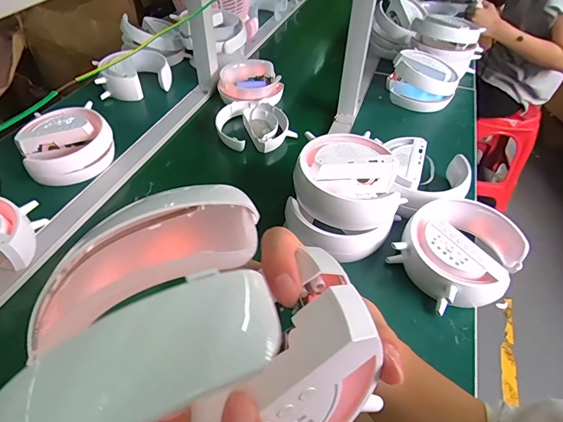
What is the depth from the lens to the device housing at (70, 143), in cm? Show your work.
Edges: (22, 163), (112, 130)
True span across the line of sight: about 17.3 cm
Apparent span = sqrt((112 - 22)^2 + (163 - 130)^2) = 96 px
Focal length: about 370 px
Depth = focal length * true span / apparent span = 370 * 17.3 / 96 = 66.7 cm
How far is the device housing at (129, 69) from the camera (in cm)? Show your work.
Edges: (97, 82), (172, 82)
True span across the line of sight: about 17.5 cm
Apparent span = 172 - 97 = 75 px
Depth = focal length * true span / apparent span = 370 * 17.5 / 75 = 86.3 cm
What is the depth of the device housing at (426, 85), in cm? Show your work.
Edges: (388, 76), (452, 98)
True span across the line of sight: about 15.6 cm
Apparent span = sqrt((452 - 388)^2 + (98 - 76)^2) = 68 px
Depth = focal length * true span / apparent span = 370 * 15.6 / 68 = 84.9 cm
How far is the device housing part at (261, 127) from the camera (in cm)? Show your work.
Edges: (216, 129), (297, 134)
True span across the line of sight: about 17.2 cm
Apparent span = sqrt((297 - 216)^2 + (134 - 129)^2) = 81 px
Depth = focal length * true span / apparent span = 370 * 17.2 / 81 = 78.6 cm
